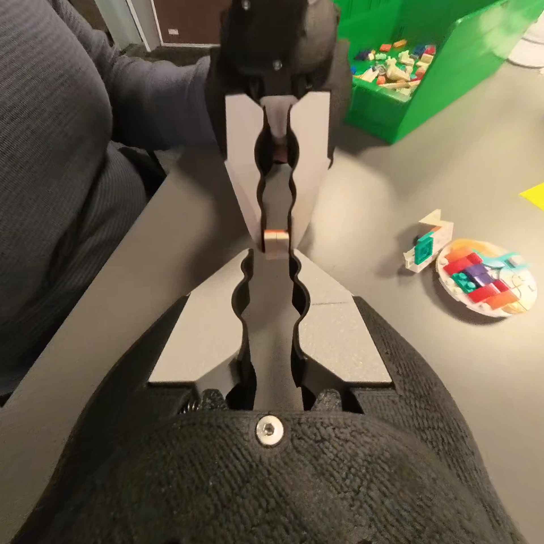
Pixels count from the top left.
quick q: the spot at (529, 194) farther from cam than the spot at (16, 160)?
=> Yes.
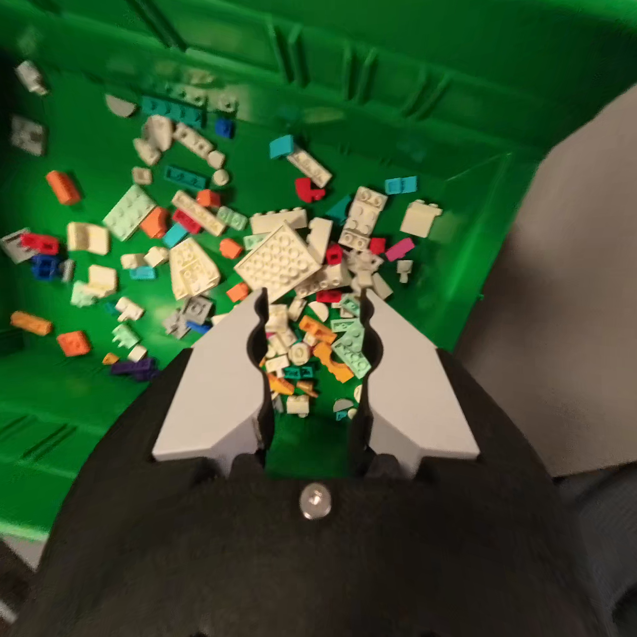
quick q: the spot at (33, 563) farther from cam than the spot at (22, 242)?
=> Yes.
